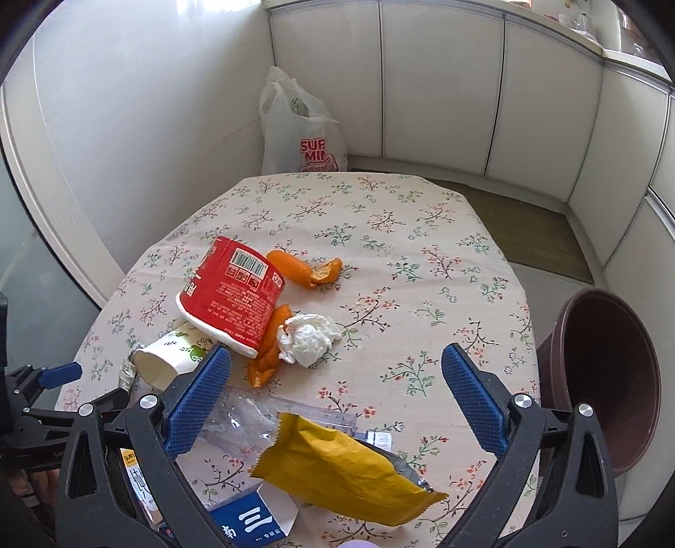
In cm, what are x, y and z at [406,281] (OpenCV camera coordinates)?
(8.2, 0.7, 30.1)

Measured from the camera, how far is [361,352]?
0.816 feet

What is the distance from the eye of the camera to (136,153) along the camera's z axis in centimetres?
40.1

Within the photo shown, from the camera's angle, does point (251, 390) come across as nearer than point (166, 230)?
Yes

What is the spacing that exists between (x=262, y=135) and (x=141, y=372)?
0.86 m

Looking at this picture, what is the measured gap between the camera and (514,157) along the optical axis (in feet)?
2.34

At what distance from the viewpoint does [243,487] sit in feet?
0.53

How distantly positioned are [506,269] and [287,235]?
31.8 cm

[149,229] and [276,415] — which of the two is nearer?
[276,415]

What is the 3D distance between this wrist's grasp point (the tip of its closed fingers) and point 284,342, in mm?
109

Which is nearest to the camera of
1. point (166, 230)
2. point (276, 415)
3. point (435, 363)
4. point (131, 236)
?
point (276, 415)

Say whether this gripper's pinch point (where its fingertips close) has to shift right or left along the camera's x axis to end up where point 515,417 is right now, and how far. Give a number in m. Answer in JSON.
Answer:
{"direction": "right", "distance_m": 0.053}

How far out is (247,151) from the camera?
0.77 metres

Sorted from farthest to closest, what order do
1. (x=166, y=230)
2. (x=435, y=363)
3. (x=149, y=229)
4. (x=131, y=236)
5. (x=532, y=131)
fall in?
(x=532, y=131)
(x=166, y=230)
(x=149, y=229)
(x=131, y=236)
(x=435, y=363)

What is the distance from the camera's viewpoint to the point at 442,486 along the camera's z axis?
15.3 centimetres

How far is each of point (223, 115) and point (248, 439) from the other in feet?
2.62

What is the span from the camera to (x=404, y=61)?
61.1cm

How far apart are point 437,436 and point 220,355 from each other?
196 mm

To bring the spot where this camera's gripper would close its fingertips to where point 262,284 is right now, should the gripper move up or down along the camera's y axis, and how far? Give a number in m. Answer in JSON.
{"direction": "up", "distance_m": 0.028}

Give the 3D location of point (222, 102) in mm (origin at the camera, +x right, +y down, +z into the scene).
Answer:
(-339, -513, 592)

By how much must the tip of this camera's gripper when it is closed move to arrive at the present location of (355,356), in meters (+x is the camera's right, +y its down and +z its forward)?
(0.016, 0.043, 0.117)

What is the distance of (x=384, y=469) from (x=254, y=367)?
150 millimetres

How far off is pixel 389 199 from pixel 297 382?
324 millimetres

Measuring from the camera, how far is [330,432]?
0.463 feet

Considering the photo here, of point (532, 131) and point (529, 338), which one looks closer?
point (529, 338)

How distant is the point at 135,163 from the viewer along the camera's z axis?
0.41m

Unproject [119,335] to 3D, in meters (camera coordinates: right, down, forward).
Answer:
(-0.315, 0.087, 0.271)
